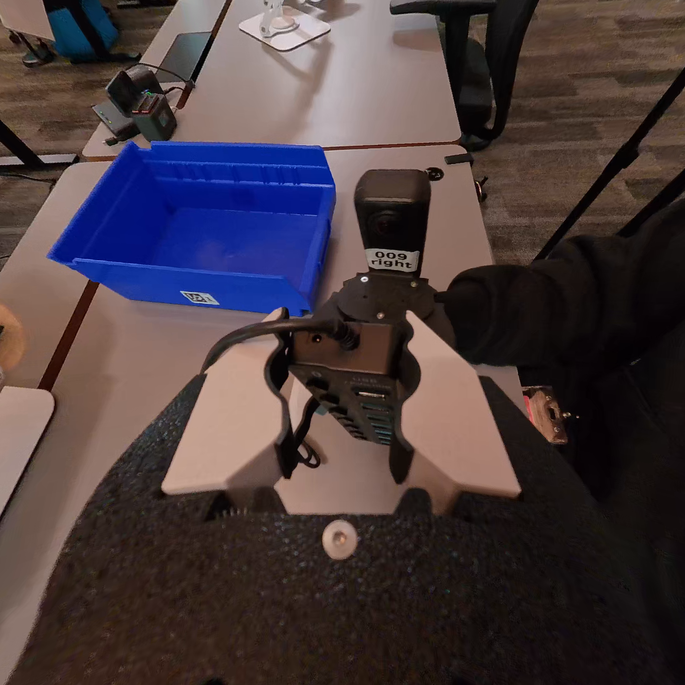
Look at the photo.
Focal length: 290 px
quick q: point (42, 19) under 3 feet from the cam? True or false? False.
in the picture how much farther away point (138, 25) is than point (492, 156)
Tell me briefly. 3 feet behind.
Tell me the distance from the camera to point (585, 190). Tell me briefly. 5 feet, roughly.
Estimate the true distance between point (585, 190) and point (87, 226). Tell me briefly. Close to 6 feet.
Calculate the distance from point (42, 19) to point (31, 243). Tell me briefly. About 10 feet, straight-line.
Next, the distance between point (492, 156) and point (138, 25). Tell me briefly. Looks like 11 feet.
